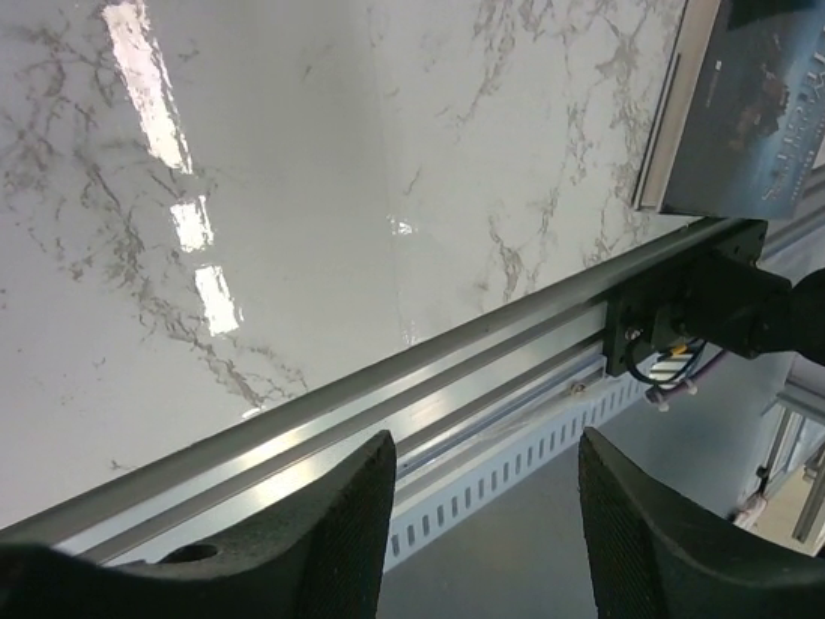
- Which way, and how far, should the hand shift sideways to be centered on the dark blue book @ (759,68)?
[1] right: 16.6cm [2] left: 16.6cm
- 1
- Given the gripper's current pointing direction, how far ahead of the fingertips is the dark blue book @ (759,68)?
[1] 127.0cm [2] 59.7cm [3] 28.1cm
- 3
